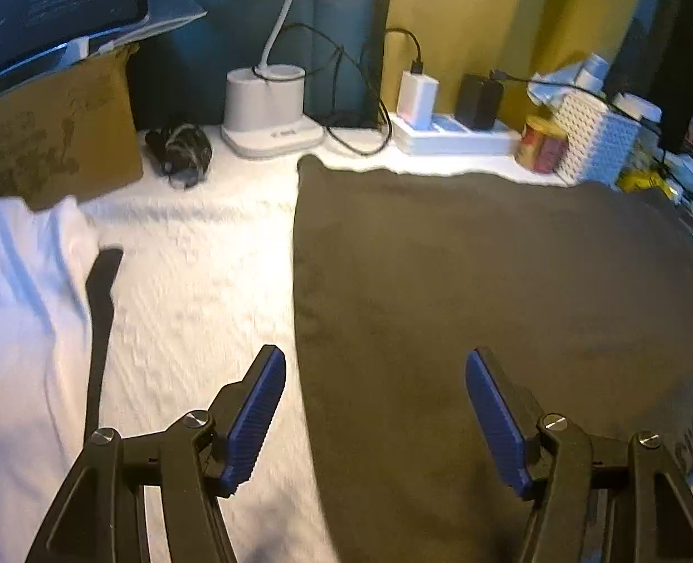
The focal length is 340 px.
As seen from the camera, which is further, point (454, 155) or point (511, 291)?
point (454, 155)

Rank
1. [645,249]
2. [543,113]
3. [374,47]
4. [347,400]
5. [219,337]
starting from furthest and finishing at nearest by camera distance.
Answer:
1. [543,113]
2. [374,47]
3. [645,249]
4. [219,337]
5. [347,400]

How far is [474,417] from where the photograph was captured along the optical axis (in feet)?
0.509

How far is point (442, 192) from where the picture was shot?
0.973ft

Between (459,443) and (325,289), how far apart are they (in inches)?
4.50

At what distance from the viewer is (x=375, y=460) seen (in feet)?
0.449

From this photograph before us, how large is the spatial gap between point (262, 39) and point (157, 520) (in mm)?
407

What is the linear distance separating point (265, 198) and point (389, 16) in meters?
0.248

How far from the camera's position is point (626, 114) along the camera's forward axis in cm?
28.2

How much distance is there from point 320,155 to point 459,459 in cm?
30.0

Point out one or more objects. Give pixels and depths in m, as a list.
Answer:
- lit desk lamp (268,121): 0.334 m

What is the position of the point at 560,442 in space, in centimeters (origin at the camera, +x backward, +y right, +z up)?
(-6.2, 4.9, -3.9)

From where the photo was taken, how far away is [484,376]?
0.305ft

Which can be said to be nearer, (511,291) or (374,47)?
(511,291)

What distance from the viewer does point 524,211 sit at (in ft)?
0.951

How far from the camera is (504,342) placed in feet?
0.633

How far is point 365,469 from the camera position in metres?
0.135

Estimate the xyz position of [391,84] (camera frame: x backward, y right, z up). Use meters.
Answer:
(-0.354, 0.050, 0.231)
